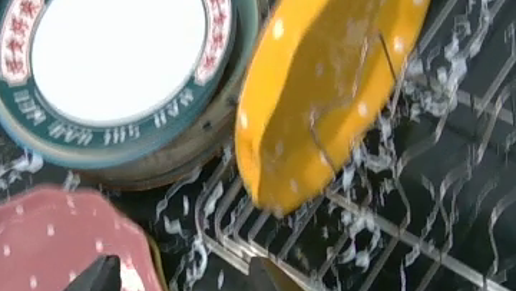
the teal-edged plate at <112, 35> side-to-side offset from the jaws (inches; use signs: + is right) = -2.3
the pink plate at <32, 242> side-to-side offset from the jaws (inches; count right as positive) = -5.0
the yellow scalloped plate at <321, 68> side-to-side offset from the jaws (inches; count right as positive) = 2.8
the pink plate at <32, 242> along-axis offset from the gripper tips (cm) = 19.0
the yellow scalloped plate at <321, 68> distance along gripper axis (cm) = 15.7
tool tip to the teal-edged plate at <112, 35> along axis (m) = 0.312
